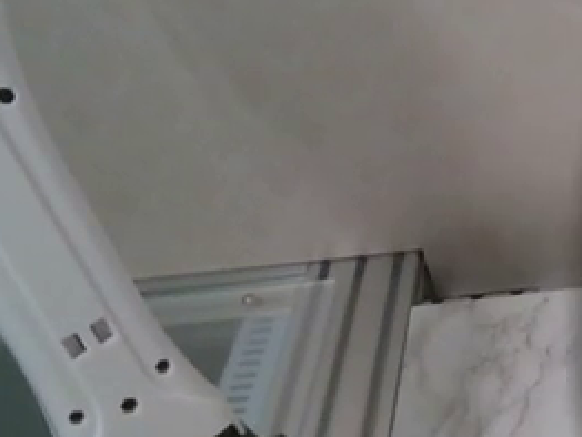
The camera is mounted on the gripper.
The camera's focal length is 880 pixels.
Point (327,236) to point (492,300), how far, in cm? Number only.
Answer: 14.6
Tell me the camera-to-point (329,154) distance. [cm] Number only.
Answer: 63.6
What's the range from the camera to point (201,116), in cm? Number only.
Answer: 64.0
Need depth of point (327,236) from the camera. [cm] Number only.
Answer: 68.2
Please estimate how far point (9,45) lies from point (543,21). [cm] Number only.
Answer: 34.3
